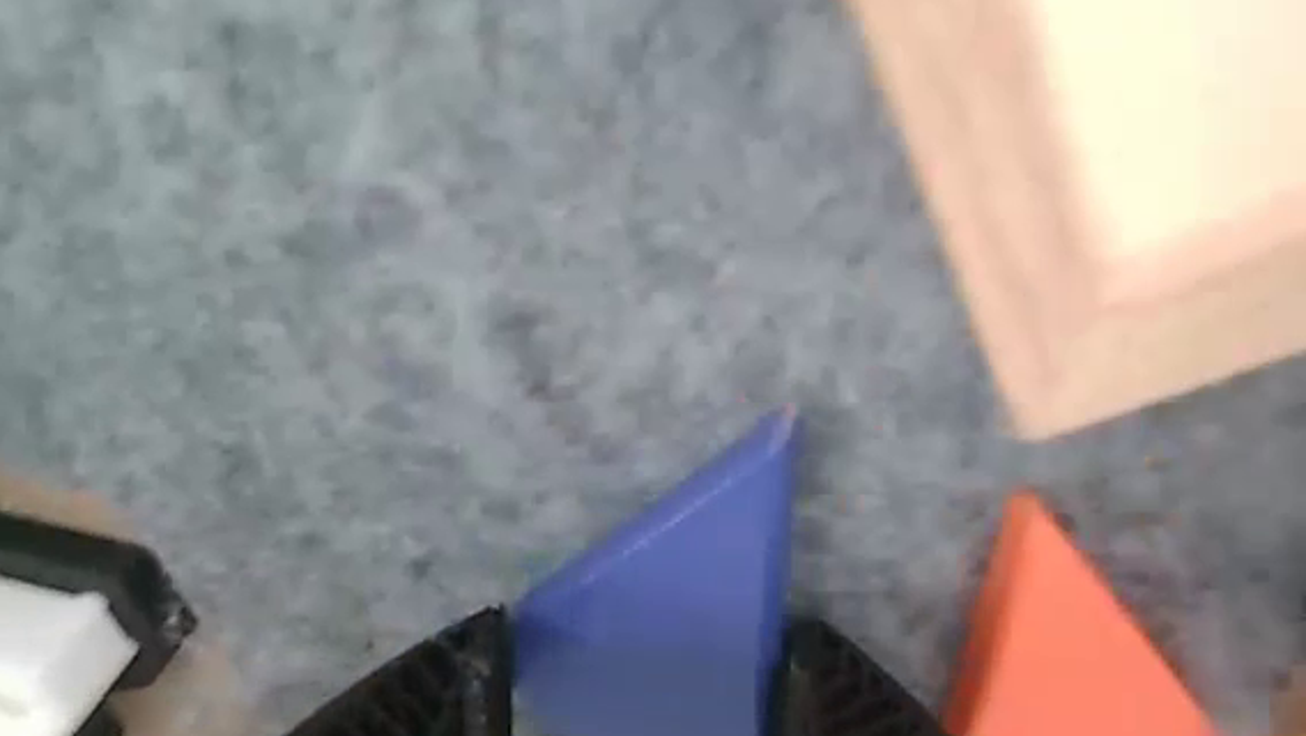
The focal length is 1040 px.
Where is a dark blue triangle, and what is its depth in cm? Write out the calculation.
Location: (667, 626)
Endpoints: (516, 637), (777, 656)
Size in pixels = √((777 - 516)² + (656 - 637)²) = 262 px
Physical size ≈ 3.1 cm
Distance from the camera = focal length · physical size / size in pixels = 1040 · 3.1 / 262 = 12.3 cm
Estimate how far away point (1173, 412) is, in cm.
10.3
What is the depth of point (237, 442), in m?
0.12
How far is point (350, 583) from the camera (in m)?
0.13
